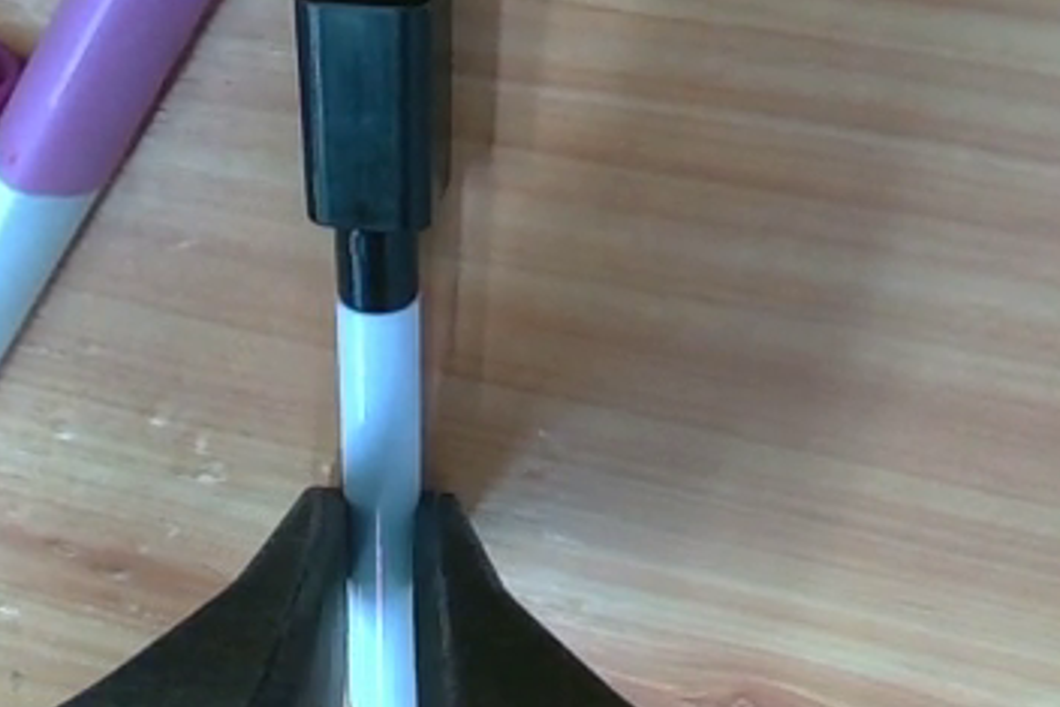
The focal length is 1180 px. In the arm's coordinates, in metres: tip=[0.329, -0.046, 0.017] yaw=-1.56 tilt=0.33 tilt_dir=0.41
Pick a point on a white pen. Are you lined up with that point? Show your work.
White pen: pixel (377, 407)
Where the gripper would land: (387, 506)
Error right in the image ≈ 0.001 m
Error up in the image ≈ 0.022 m
Image right, in the arm's axes = (cos(yaw), sin(yaw)) = (cos(-1.56), sin(-1.56)) = (0.011, -1.000)
Image up, in the arm's axes = (-sin(yaw), cos(yaw)) = (1.000, 0.011)
Move = error right × image right + error up × image up = 0.001 × (0.011, -1.000) + 0.022 × (1.000, 0.011) = (0.022, -0.001) m
Goal = tip + move = (0.329, -0.046) + (0.022, -0.001) = (0.351, -0.047) m
Length of the move = √(0.022² + (-0.001)²) = 0.022 m
Lined up (within 0.02 m)? 0.022 ≥ 0.02, so no
